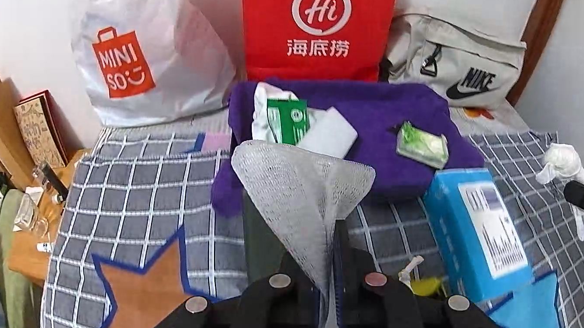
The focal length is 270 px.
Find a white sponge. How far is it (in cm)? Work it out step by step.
Position in the image: (331, 134)
Endpoints: (311, 124), (349, 150)
Size in pixels = sqrt((349 - 311)**2 + (150 - 124)**2) = 46 px
True size ~ 5.6 cm
Depth = focal length * true size / size in pixels = 270 * 5.6 / 46 = 32.9 cm
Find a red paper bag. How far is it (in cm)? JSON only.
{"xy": [320, 5], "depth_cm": 33.6}
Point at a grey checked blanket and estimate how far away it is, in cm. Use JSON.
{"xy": [146, 180], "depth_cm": 29.5}
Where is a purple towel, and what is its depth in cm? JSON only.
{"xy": [372, 115], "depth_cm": 42.8}
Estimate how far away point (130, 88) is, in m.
0.276
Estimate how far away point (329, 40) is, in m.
0.380
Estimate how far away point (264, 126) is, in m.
0.323
